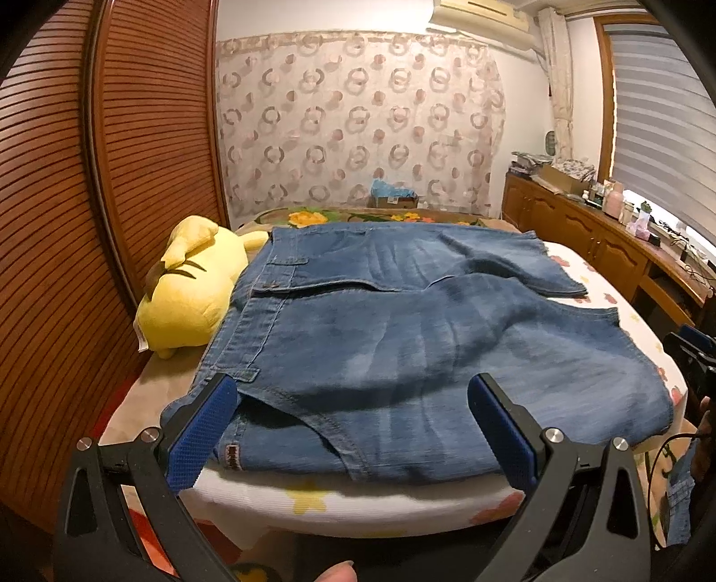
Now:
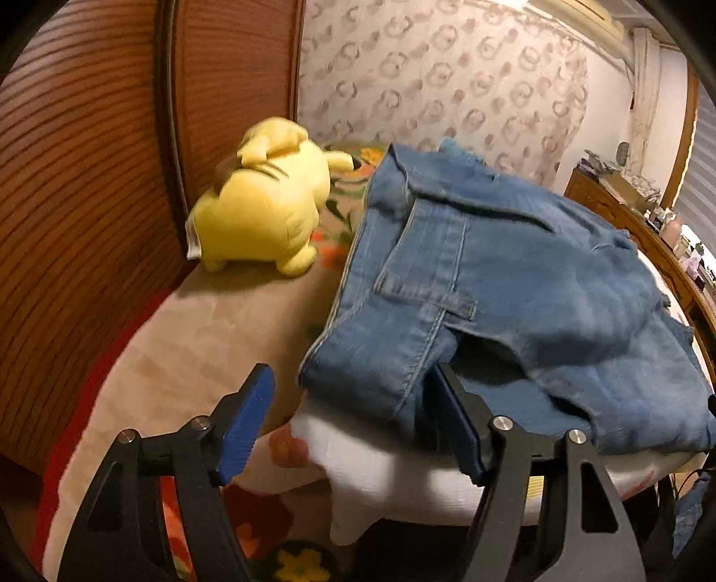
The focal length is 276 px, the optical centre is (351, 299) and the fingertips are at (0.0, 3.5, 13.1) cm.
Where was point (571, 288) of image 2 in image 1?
[363, 342]
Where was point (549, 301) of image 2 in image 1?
[327, 361]
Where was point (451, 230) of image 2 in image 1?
[267, 318]
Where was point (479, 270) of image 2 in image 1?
[279, 348]
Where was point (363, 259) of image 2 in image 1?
[213, 353]
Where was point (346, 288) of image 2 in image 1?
[197, 375]
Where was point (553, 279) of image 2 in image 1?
[349, 338]
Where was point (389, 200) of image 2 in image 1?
[239, 299]
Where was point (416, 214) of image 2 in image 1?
[245, 312]
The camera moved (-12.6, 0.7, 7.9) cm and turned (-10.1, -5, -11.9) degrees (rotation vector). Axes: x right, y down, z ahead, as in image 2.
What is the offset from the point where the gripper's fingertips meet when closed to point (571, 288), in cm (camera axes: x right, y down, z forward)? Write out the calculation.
Same point in image 1: (363, 342)
Lens distortion: too large to triangulate
Depth: about 14.7 cm
Right of the camera: about 15.4 cm
Down from the camera: about -0.8 cm
Offset = (right, down, depth) - fingertips = (15.4, -0.8, 14.7) - (0.0, 3.5, 13.1) = (15.4, -4.3, 1.6) cm
Between the fingers? no
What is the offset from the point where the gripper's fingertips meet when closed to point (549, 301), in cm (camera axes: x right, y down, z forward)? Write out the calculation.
Same point in image 1: (327, 361)
Lens distortion: too large to triangulate
Depth: about 13.7 cm
Right of the camera: about 12.2 cm
Down from the camera: about 0.1 cm
Offset = (right, down, depth) - fingertips = (12.2, 0.1, 13.7) - (0.0, 3.5, 13.1) = (12.2, -3.4, 0.6) cm
Between the fingers? no
